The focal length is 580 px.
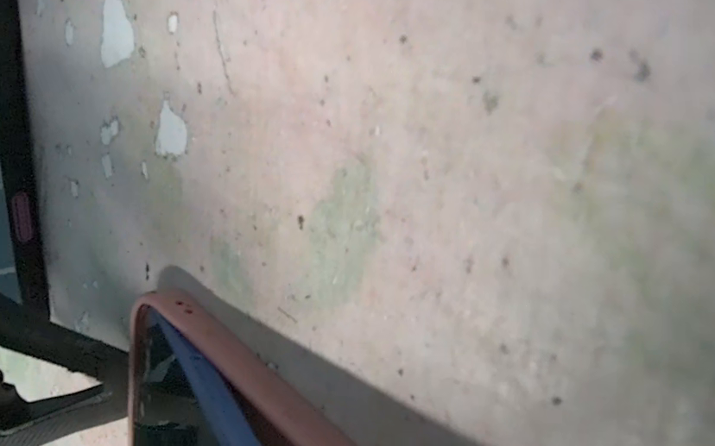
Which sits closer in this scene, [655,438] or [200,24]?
[655,438]

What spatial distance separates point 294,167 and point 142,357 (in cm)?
7.5

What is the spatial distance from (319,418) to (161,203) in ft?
0.247

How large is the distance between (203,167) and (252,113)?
25mm

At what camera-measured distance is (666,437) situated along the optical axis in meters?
0.076

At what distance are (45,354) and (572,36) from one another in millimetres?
153

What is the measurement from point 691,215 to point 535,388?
0.033 m

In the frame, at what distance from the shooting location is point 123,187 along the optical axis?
17.7cm

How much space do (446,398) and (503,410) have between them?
11 mm

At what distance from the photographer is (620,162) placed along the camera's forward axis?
76 mm

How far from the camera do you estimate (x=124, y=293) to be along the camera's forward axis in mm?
189

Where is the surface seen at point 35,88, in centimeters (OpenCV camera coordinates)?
(-11.6, -4.5, 21.5)

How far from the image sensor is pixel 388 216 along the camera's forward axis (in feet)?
0.346

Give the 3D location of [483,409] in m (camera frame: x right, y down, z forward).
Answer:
(0.021, 0.030, 0.096)

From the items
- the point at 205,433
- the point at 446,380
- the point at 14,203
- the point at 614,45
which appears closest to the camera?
the point at 614,45

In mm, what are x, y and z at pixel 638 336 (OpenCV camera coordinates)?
(38, 15, 77)

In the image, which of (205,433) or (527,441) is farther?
(205,433)

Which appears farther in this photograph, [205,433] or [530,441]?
[205,433]

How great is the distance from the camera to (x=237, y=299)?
0.143 m

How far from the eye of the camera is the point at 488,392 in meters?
0.095

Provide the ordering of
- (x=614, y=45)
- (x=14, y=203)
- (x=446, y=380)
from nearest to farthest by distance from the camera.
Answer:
(x=614, y=45) < (x=446, y=380) < (x=14, y=203)

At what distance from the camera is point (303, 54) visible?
0.115m

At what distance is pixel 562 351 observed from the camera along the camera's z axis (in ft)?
0.280
